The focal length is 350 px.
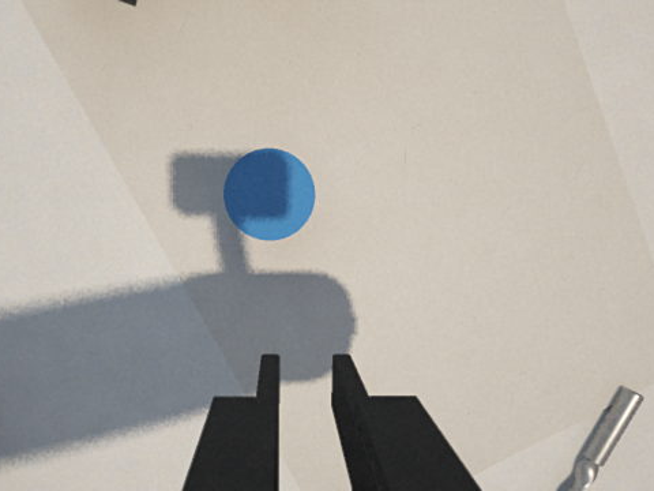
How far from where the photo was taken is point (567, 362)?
248 millimetres

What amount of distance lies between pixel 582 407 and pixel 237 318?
23.4cm

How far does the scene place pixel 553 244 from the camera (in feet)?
0.771

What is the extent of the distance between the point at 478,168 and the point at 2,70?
0.879ft

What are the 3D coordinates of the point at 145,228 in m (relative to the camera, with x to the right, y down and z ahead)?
(-0.105, -0.010, 0.191)

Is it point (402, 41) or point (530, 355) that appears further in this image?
point (530, 355)

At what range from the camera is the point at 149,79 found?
0.594 ft

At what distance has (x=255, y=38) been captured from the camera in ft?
0.617

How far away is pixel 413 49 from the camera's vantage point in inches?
8.03

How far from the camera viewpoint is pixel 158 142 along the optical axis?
7.32 inches

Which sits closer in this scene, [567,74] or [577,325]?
[567,74]

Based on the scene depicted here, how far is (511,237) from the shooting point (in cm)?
23.0

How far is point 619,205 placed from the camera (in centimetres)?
23.9

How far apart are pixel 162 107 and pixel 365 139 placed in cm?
11.4

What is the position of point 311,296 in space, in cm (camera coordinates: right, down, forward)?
(-1.1, 3.1, 21.2)

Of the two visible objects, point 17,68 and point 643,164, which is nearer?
point 17,68

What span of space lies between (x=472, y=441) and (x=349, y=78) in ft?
0.787

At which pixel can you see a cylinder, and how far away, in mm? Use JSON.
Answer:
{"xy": [269, 194], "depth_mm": 174}
